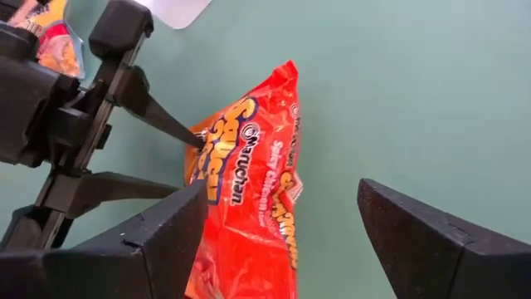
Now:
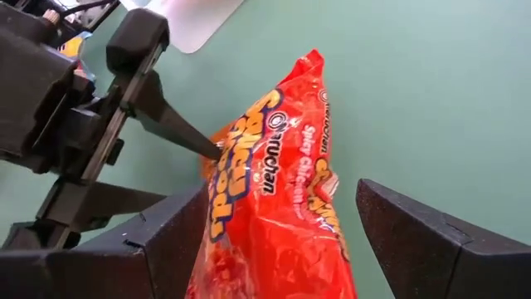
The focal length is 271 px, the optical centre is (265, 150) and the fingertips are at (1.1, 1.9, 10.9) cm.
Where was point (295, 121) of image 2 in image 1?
[266, 136]
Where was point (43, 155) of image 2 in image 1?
[35, 151]
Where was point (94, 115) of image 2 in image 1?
[81, 113]
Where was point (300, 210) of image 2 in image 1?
[264, 217]
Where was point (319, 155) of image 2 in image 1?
[284, 169]
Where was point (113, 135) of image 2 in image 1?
[101, 126]
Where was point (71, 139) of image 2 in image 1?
[60, 137]
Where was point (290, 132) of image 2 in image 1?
[260, 146]
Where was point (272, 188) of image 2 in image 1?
[240, 198]
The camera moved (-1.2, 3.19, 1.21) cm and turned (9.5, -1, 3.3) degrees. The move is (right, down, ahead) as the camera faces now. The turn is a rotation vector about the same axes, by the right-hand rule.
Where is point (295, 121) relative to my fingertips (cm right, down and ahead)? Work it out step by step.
In image 1: (266, 136)
Lens distortion: small
Without the rotation = (266, 136) rotated by (-9.5, 1, -3.3) degrees = (271, 181)
Disparity in y = 181 - 121 = 60 px
Pixels from centre = 181 - 150 = 31 px
Depth = (focal length * move down - pixels from centre * move ahead) / disparity = (271 * 3.19 - 31 * 1.21) / 60 = (864.49 - 37.51) / 60 = 826.98 / 60 = 13.8 cm
Right of the camera = (x - centre x) * depth / focal length = (295 - 265) * 13.8 / 271 = 1.5 cm
Down from the camera = (y - centre y) * depth / focal length = (121 - 150) * 13.8 / 271 = -1.5 cm
From the fingertips = (right, down, depth) - fingertips = (1.5, -1.5, 13.8) - (1.1, 1.9, 10.9) = (0.4, -3.4, 2.9) cm
If I closed now, would that point be between the fingertips? no
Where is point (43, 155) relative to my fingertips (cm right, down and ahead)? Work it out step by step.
In image 1: (35, 151)
Lens distortion: small
Without the rotation = (35, 151) rotated by (-9.5, 1, -3.3) degrees = (41, 209)
Disparity in y = 209 - 155 = 54 px
Pixels from centre = 209 - 150 = 59 px
Depth = (focal length * move down - pixels from centre * move ahead) / disparity = (271 * 3.19 - 59 * 1.21) / 54 = (864.49 - 71.39) / 54 = 793.1 / 54 = 14.7 cm
Right of the camera: about -12.2 cm
Down from the camera: about 0.3 cm
From the fingertips = (right, down, depth) - fingertips = (-12.2, 0.3, 14.7) - (1.1, 1.9, 10.9) = (-13.3, -1.6, 3.8) cm
If I closed now, would that point be between the fingertips? no
